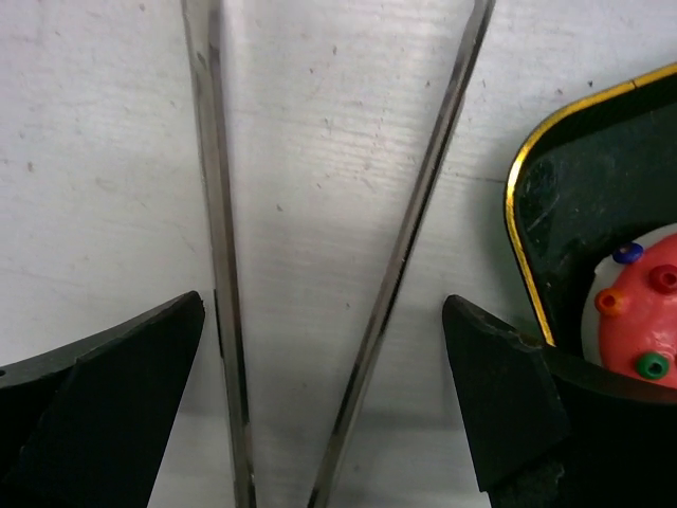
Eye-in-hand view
Need the camera-distance difference: the spot at (625, 75) minus the donut @ (645, 319). Answer in inches.
0.9
Need the camera-distance difference: the spot at (388, 327) minus the spot at (646, 294). Answer in inches.
1.4
Need the camera-distance difference: the spot at (200, 333) minus the spot at (600, 383). Answer in inches.
3.0
Need the camera-distance difference: the spot at (262, 316) minus the spot at (602, 400). Answer in inches.
3.6
How long would a straight line from the donut @ (645, 319) to the spot at (602, 400) be? Answer in inches.
2.8
In the actual world, the spot at (600, 383) is how far from the spot at (262, 316)? Answer in inches.
4.3
